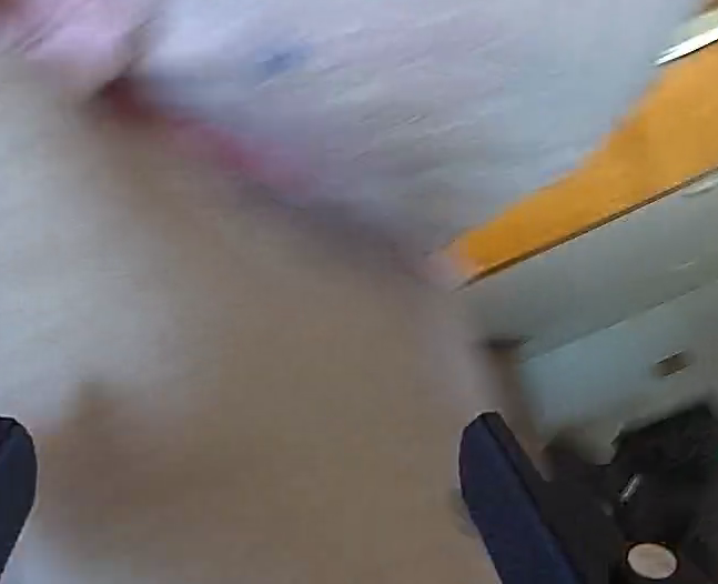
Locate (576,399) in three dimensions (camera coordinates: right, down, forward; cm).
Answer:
(115.7, 56.3, 345.8)

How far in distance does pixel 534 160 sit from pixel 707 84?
1386 mm

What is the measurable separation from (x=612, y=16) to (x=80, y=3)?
0.268m

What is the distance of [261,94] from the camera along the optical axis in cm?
28.7

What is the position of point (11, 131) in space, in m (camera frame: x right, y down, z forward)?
(-0.113, -0.053, 0.199)

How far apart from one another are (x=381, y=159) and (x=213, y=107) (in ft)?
0.381

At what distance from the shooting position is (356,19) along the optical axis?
27.0 centimetres

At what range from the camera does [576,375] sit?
343.7cm

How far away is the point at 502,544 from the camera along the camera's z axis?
100 mm

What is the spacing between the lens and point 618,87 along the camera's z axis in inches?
15.56

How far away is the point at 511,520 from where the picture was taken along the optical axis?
0.322 feet

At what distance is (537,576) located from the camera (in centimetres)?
8.7

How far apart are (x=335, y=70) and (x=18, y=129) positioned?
5.61 inches

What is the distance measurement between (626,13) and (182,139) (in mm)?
247

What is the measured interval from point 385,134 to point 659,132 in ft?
4.785

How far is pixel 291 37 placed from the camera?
26.3 centimetres

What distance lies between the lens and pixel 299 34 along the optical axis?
0.866ft

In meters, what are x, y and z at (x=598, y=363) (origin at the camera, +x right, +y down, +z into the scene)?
(1.253, 0.373, 3.395)
